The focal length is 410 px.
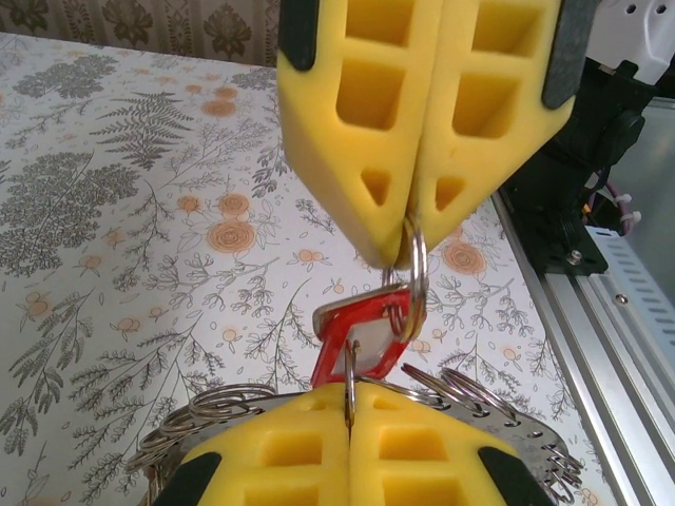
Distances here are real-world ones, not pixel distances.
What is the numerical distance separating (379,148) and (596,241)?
423 millimetres

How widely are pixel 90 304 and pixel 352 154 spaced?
0.282 m

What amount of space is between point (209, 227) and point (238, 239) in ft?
0.096

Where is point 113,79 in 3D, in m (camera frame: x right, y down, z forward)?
(-0.280, -0.214, 0.501)

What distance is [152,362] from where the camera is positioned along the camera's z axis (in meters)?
0.260

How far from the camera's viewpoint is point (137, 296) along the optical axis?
11.49 inches

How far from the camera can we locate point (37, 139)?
39.9cm

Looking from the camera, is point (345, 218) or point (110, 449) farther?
point (110, 449)

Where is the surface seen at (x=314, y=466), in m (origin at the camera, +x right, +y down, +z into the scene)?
(-0.004, 0.031, 0.060)

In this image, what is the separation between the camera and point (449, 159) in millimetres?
69

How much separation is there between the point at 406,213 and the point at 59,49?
0.657 metres

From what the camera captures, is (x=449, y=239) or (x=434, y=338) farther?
(x=449, y=239)

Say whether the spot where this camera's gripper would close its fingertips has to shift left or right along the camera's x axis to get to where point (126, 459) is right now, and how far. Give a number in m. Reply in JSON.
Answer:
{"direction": "left", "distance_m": 0.118}

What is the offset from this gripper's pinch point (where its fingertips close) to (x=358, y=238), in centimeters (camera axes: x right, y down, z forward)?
(0.1, -3.7, -1.5)

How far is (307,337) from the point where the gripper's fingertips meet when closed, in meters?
0.197

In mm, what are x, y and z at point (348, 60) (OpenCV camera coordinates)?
(1, -31, 65)

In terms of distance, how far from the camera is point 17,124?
1.349 feet

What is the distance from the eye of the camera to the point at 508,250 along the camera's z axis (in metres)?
0.381

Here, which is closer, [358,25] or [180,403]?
[358,25]

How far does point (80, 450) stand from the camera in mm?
220

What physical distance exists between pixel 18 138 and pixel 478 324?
459 mm

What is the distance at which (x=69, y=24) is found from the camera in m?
0.591

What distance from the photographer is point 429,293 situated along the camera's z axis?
33.1 centimetres

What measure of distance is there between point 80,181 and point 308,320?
24.9cm

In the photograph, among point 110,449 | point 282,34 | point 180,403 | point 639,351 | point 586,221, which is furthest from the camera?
point 586,221

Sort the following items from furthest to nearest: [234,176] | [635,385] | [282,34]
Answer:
[234,176], [635,385], [282,34]

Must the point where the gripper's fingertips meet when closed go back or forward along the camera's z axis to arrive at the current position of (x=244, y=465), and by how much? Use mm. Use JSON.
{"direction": "back", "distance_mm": 33}
